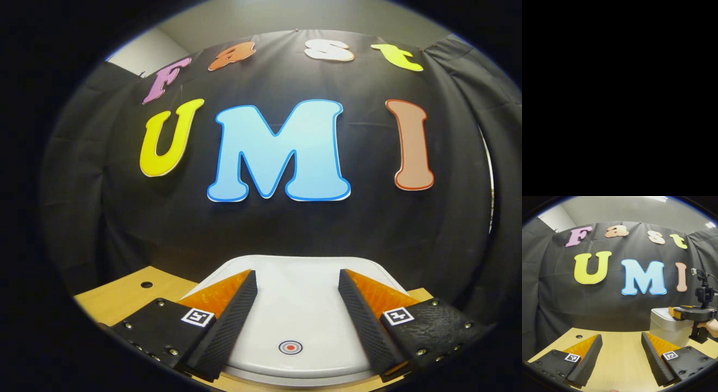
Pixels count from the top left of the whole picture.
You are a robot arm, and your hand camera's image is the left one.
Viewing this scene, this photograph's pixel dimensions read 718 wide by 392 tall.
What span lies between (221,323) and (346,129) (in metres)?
0.454

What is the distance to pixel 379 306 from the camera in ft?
0.218

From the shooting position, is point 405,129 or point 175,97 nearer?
point 405,129

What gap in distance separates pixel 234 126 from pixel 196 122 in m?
0.163

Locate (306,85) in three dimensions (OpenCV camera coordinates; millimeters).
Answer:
(109, -366, 393)

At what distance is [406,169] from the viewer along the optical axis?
0.317m

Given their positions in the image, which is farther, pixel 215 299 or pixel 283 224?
pixel 283 224

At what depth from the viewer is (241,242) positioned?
450mm

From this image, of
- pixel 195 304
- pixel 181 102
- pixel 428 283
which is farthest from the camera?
pixel 181 102

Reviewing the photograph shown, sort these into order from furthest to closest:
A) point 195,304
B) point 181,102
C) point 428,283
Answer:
point 181,102 → point 428,283 → point 195,304

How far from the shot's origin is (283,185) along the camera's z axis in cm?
39.7

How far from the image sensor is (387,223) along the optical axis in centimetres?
34.5

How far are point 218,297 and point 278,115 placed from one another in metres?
0.449

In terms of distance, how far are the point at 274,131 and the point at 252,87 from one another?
21.6 cm

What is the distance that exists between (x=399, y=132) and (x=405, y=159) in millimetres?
87

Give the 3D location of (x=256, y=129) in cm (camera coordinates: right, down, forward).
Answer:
(-1.7, -19.2, 41.5)

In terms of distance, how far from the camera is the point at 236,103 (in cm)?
45.3

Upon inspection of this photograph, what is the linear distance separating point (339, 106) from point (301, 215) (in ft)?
1.092

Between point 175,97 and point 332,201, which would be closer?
point 332,201

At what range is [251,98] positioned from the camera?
0.439 metres

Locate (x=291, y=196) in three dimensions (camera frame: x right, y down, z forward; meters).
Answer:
(0.070, 0.002, 0.390)

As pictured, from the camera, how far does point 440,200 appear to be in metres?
0.289

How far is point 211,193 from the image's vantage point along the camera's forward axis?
448 millimetres
